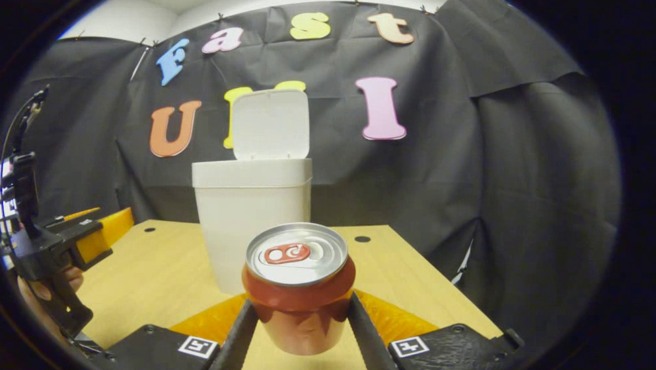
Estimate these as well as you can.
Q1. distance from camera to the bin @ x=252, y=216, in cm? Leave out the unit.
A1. 30.9

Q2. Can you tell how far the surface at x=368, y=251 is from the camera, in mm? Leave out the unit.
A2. 567

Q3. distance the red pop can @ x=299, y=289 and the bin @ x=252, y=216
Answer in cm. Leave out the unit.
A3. 24.7

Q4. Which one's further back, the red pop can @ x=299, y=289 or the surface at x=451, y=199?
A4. surface at x=451, y=199

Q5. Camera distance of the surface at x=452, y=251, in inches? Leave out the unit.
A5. 29.8

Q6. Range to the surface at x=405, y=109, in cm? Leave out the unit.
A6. 72.7

